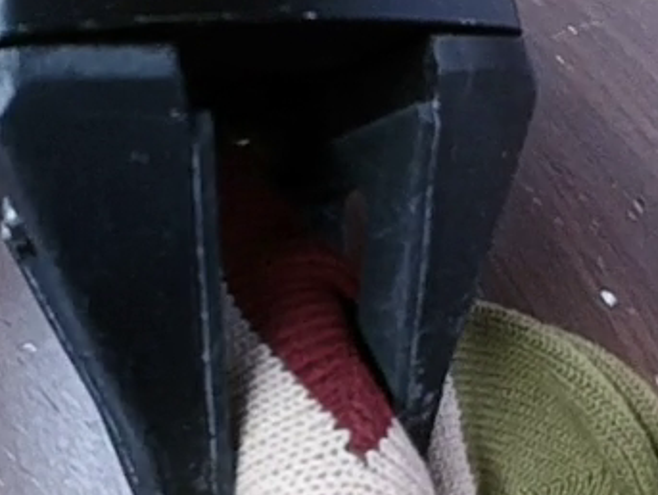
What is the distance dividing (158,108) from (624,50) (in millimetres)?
161

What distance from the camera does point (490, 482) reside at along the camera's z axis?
11.2cm

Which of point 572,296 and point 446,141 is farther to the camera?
point 572,296

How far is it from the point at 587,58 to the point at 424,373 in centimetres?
13.0

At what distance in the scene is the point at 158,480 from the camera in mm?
75

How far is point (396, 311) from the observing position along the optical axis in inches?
3.39

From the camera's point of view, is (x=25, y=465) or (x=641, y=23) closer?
(x=25, y=465)

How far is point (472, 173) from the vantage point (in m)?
0.09

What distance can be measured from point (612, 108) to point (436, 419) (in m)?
0.11

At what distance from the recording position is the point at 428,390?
8.8cm

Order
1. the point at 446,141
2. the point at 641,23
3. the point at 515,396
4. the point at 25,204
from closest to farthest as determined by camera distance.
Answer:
the point at 25,204 → the point at 446,141 → the point at 515,396 → the point at 641,23

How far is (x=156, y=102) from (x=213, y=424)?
0.125 ft

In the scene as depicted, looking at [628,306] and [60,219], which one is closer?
[60,219]

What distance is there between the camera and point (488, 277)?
0.14 metres

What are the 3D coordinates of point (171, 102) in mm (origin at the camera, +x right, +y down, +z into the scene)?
(-16, -15, 63)

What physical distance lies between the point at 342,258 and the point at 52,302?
4.5cm

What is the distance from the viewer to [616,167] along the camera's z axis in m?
0.15

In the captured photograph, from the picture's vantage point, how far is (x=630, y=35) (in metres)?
0.18

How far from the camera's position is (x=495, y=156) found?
88 mm

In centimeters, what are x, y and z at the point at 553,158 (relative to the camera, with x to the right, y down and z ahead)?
(5.7, -2.3, 15.8)

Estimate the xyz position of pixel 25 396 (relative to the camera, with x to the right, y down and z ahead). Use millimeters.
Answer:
(-71, 34, 138)

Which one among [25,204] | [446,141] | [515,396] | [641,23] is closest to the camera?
[25,204]
